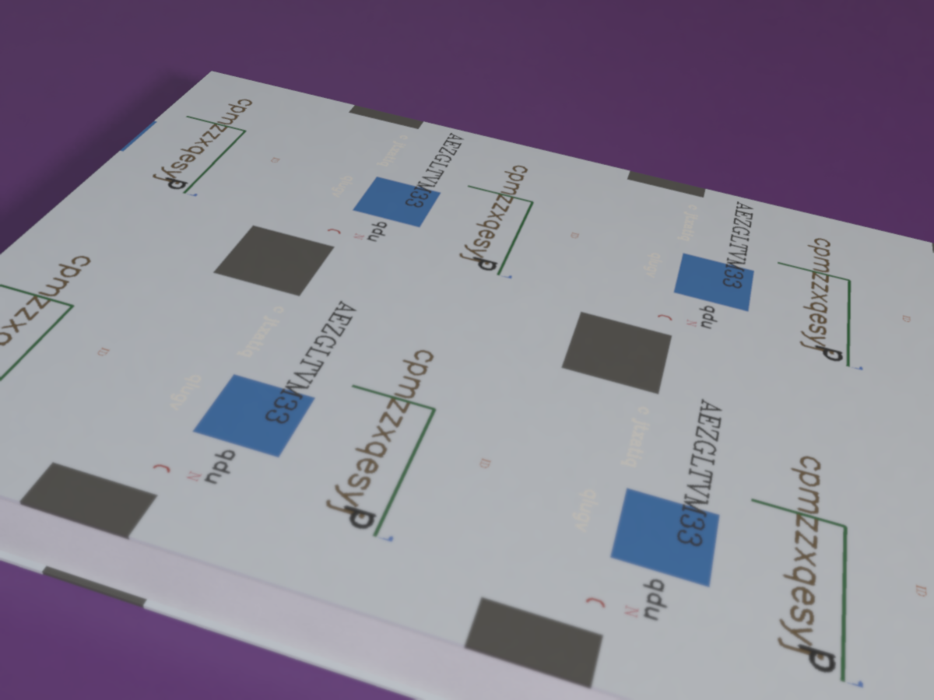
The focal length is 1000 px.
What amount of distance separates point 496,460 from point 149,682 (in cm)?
7.9

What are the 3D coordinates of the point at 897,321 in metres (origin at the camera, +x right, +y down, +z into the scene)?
(0.110, -0.007, 0.254)

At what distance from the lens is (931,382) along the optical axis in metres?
0.237

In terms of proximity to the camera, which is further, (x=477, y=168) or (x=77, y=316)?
(x=477, y=168)

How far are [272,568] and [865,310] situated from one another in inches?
6.48

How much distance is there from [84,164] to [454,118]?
0.414ft

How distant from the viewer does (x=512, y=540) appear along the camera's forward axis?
0.627 feet

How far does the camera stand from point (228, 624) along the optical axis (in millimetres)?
196

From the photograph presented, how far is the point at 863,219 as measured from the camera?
0.332 metres

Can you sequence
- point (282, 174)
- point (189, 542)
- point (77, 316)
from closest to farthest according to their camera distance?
point (189, 542), point (77, 316), point (282, 174)

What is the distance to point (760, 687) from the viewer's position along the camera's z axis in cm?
17.3

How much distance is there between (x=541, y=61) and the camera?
0.398 m

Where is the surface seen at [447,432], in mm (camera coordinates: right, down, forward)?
(-4, 17, 210)

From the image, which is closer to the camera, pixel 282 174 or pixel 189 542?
pixel 189 542

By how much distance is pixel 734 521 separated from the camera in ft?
0.655

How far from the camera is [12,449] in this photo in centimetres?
19.6

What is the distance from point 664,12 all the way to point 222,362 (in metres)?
0.309

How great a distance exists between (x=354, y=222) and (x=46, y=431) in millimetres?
98

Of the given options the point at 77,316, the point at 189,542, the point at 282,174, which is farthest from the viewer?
the point at 282,174

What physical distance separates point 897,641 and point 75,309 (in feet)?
0.608

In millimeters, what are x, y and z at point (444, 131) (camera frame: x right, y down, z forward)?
(-7, -67, 304)

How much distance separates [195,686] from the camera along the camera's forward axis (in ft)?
0.615
